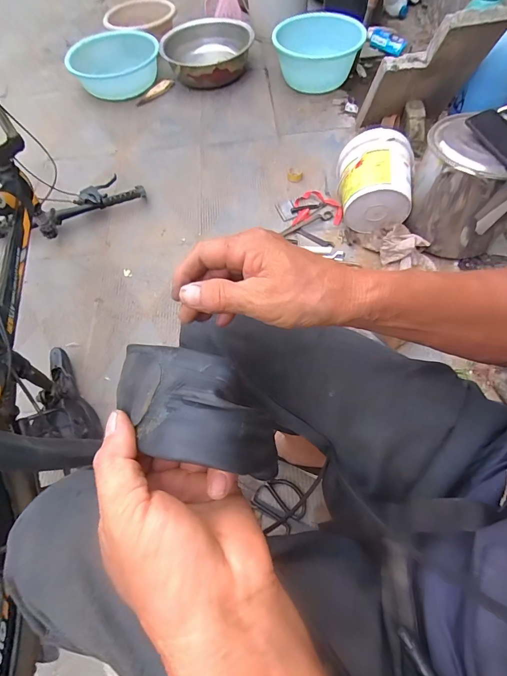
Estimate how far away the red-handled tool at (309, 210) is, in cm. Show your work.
Edge pixels: (292, 209), (342, 209)
Physical size across the line of sight ≈ 16.0 cm
Apparent size = 342 − 292 = 50 px
Focal length ≈ 350 px
Depth = focal length × physical size ÷ apparent size = 350 × 16.0 ÷ 50 = 112.0 cm
